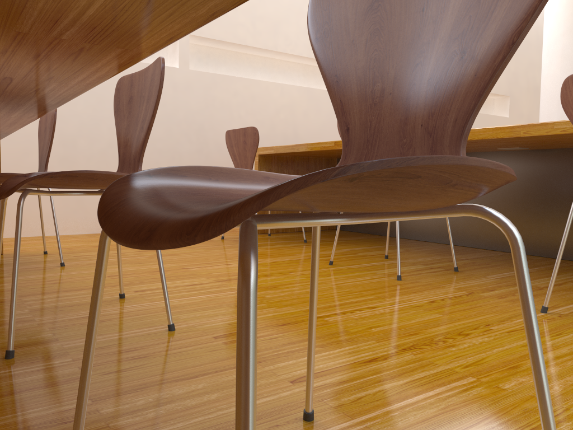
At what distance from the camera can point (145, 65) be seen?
3549 millimetres

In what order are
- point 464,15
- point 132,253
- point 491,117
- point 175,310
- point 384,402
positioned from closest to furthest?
point 464,15 < point 384,402 < point 175,310 < point 132,253 < point 491,117

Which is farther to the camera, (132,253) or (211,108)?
(211,108)

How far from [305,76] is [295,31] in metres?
0.47

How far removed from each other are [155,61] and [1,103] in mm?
379

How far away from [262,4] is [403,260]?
2.68 metres

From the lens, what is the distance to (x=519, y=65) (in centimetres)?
629

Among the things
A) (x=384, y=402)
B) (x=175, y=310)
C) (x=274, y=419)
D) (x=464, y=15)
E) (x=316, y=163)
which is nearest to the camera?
(x=464, y=15)

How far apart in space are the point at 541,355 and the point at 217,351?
0.77 m

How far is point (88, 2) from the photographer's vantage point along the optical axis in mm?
504

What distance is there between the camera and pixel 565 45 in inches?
140

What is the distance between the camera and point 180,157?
375 cm

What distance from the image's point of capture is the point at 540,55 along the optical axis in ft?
21.5

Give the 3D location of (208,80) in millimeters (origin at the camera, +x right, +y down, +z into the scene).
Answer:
(-604, -1041, 3839)

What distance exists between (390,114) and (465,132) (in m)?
0.11

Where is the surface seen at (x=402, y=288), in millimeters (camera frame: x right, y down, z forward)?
(413, 263, 1776)

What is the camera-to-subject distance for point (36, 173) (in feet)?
4.57

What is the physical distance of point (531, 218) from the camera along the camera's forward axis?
2.63m

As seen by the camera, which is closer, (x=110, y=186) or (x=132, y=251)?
(x=110, y=186)

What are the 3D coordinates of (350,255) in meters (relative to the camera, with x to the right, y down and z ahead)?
(0.33, 0.21, 2.55)

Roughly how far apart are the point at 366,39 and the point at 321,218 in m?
0.28

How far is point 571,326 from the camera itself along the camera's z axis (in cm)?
133
